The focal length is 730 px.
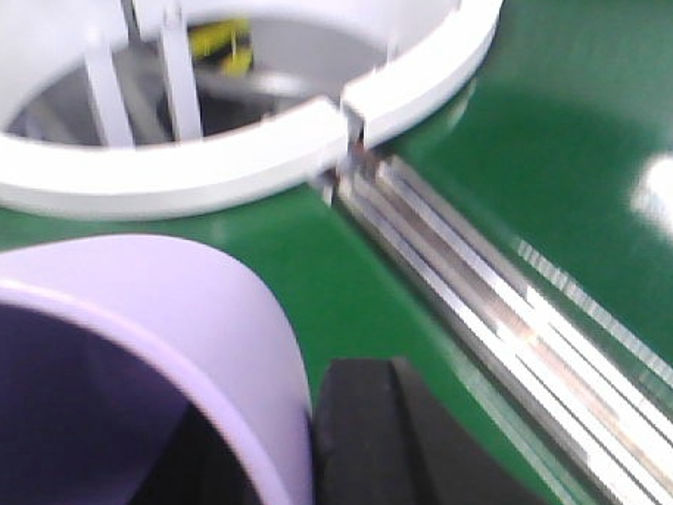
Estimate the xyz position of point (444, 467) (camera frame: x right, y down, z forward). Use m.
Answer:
(0.012, 0.025, 0.086)

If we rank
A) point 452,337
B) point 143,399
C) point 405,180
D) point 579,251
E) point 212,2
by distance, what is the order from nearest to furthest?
point 143,399 → point 452,337 → point 579,251 → point 405,180 → point 212,2

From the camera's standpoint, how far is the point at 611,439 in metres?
0.468

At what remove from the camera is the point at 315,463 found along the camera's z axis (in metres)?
0.094

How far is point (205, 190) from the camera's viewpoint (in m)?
0.553

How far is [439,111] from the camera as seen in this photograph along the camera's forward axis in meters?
0.654

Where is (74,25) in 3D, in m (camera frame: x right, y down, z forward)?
(-0.348, -0.302, 0.941)

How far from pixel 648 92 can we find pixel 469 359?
340 millimetres

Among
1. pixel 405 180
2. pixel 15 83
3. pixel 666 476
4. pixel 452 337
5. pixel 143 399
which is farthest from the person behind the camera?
pixel 15 83

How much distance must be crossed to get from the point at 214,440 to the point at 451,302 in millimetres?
440

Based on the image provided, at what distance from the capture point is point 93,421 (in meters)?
0.153

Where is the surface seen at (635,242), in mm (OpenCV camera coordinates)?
(224, -8, 564)

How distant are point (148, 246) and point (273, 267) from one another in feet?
1.376

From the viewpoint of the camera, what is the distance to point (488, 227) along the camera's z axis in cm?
57.1

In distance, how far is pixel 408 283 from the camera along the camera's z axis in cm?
54.0

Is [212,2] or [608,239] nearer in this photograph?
[608,239]

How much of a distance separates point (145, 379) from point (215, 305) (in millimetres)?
63

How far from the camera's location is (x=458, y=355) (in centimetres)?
50.2

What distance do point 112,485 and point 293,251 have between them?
405 millimetres

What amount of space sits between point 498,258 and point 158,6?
680 mm

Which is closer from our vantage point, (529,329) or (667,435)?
(667,435)

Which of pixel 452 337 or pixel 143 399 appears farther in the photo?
pixel 452 337

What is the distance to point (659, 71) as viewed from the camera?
694mm
